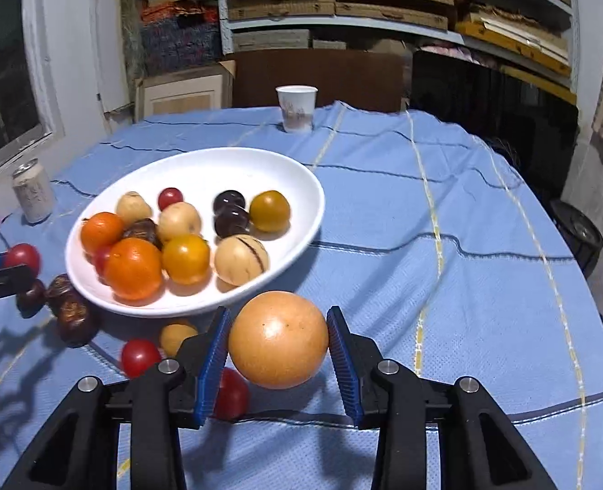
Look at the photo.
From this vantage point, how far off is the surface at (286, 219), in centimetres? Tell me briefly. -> 23.9cm from the camera.
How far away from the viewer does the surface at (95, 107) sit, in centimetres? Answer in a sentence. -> That's 109.7cm.
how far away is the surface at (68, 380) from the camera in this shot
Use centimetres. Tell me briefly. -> Roughly 13.5cm from the viewpoint.
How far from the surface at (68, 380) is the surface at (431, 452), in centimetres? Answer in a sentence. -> My estimate is 24.7cm.
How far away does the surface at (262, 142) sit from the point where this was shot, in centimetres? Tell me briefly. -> Roughly 46.2cm from the viewpoint.
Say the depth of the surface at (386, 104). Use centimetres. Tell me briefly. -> Somewhere near 115.7cm.
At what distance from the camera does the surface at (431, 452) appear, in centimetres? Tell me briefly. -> Around 11.5cm.
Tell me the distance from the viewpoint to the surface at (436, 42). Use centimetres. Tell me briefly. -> 96.5cm from the camera.
